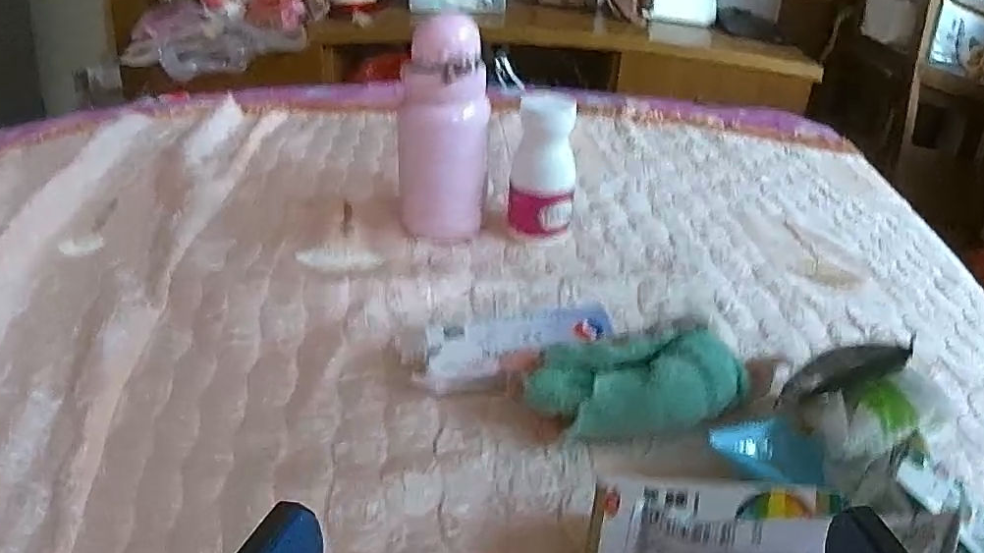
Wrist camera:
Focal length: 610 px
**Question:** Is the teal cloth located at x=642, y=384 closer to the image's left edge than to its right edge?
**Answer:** no

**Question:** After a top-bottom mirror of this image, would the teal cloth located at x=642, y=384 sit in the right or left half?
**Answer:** right

